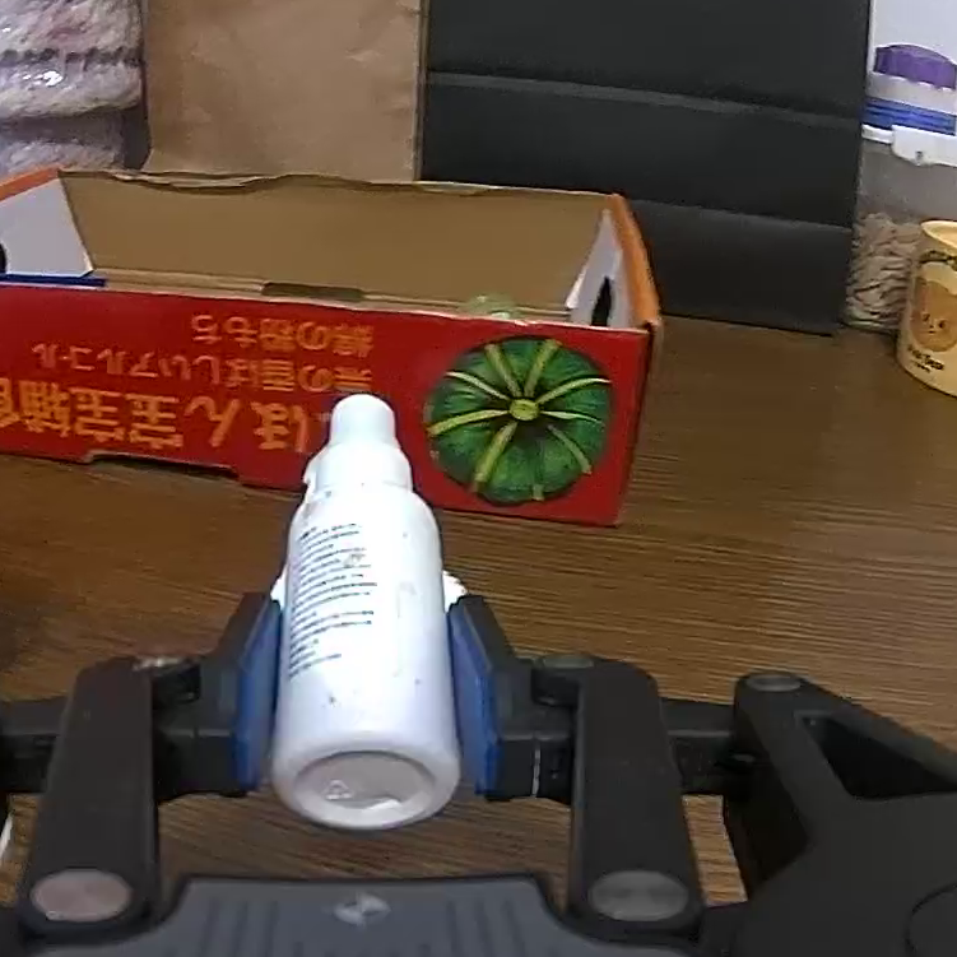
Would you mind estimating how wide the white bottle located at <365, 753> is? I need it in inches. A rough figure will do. 1 inch
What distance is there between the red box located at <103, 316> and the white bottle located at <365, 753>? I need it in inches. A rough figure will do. 9 inches
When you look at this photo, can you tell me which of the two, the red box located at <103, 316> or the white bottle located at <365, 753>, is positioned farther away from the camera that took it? the red box
